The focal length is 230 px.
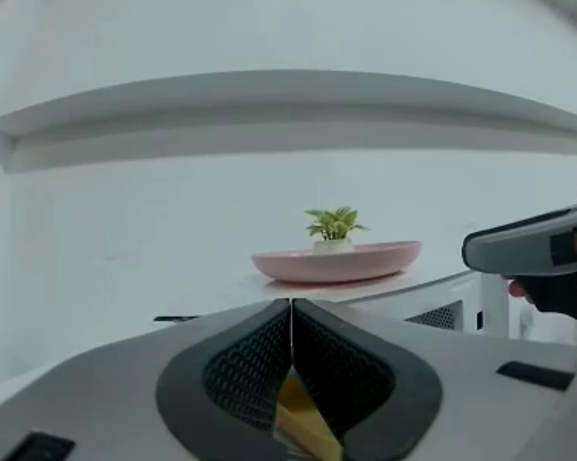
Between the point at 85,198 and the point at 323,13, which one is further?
the point at 85,198

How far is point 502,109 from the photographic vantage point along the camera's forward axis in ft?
2.15

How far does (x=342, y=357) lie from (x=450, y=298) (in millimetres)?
226

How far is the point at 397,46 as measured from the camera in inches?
20.16

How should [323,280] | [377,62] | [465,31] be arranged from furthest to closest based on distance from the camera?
[465,31], [377,62], [323,280]

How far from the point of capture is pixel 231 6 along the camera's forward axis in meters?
0.49

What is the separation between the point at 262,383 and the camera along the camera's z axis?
88 mm

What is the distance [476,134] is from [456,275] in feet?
2.68

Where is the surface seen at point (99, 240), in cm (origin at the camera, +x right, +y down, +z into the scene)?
(-55.8, 5.3, 58.8)

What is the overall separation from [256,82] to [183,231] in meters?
0.45

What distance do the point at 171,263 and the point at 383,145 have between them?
0.72 metres

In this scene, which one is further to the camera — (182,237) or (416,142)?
(416,142)

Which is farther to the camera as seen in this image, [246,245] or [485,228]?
[485,228]

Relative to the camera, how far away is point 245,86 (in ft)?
1.77

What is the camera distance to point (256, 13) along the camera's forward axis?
19.26 inches

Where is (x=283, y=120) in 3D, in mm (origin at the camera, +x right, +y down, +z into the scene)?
(-14, -329, 644)

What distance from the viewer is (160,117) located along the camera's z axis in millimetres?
615

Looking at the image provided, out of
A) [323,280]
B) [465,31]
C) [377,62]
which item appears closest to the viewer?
[323,280]

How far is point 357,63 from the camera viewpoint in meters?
0.50

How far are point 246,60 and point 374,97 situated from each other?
0.41 meters

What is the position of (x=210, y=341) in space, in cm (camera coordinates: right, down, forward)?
(-2.5, 3.7, 7.2)

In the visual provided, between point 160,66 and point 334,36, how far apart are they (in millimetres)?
491

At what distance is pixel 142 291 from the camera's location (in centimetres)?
59.4
